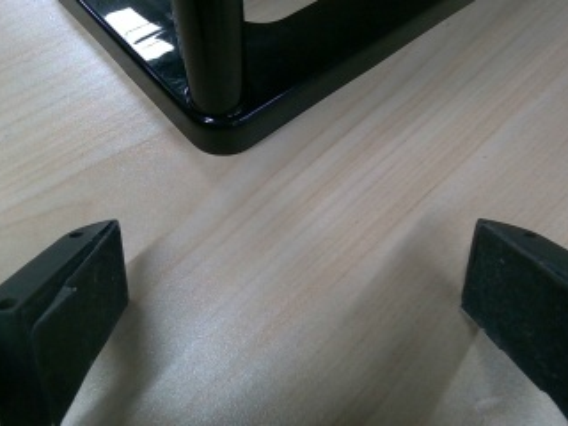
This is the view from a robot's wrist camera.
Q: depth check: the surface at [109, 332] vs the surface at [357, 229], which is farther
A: The surface at [357, 229]
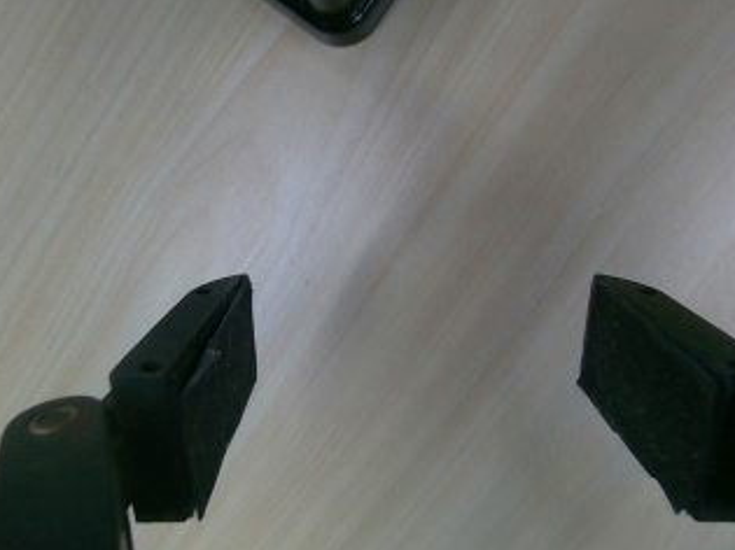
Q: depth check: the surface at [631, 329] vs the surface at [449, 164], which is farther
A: The surface at [449, 164]
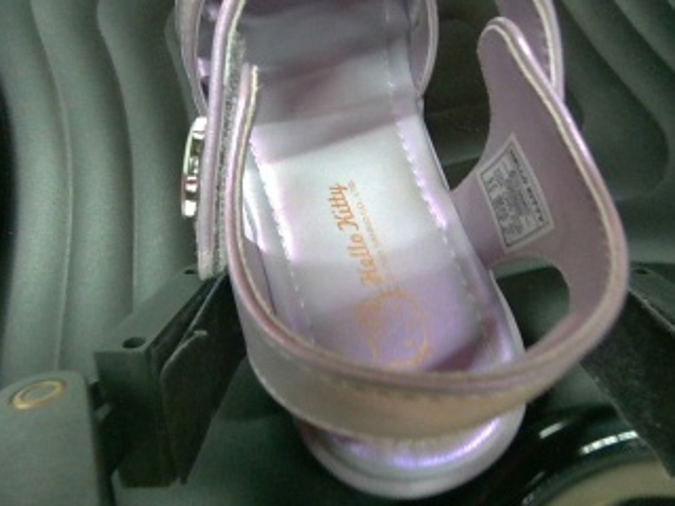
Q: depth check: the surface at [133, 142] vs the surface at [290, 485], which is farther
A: The surface at [133, 142]
